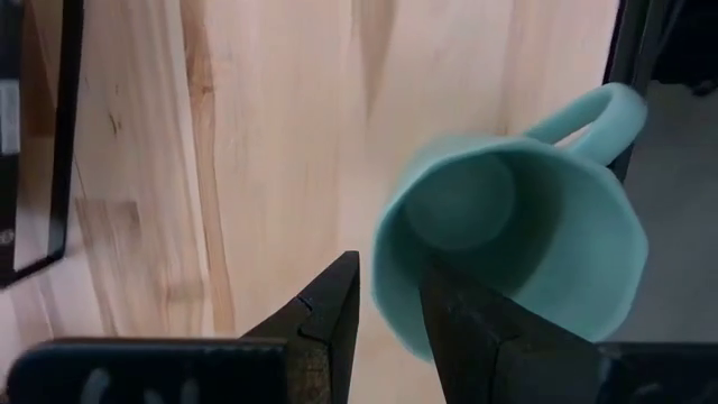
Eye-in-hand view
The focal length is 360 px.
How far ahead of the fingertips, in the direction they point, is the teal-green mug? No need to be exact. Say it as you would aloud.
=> Nine centimetres
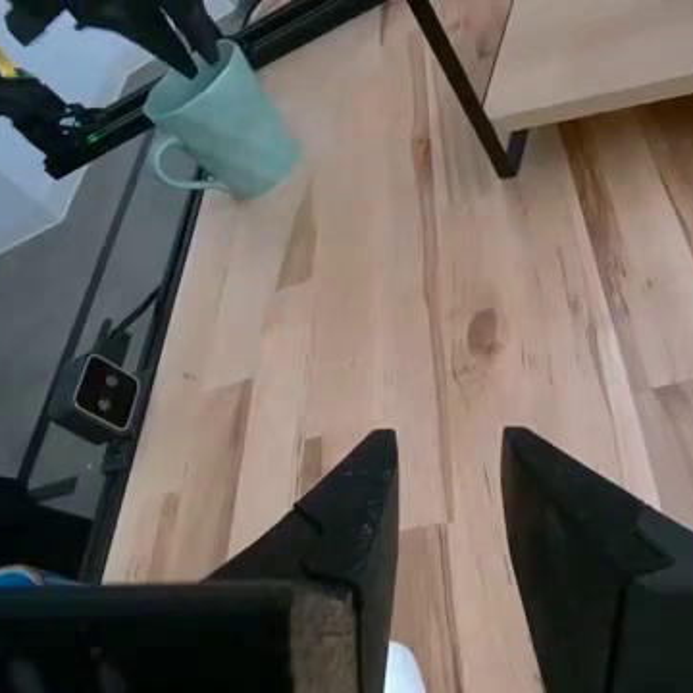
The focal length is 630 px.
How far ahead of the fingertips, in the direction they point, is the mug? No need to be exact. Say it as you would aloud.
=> Forty-one centimetres
